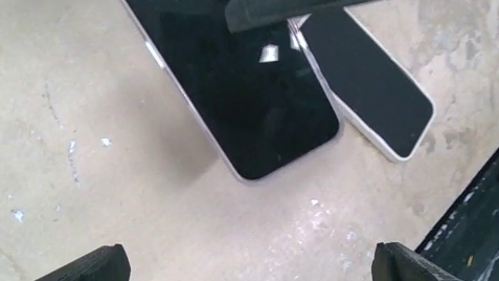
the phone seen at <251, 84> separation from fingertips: 13.4 cm
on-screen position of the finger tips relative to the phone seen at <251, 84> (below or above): below
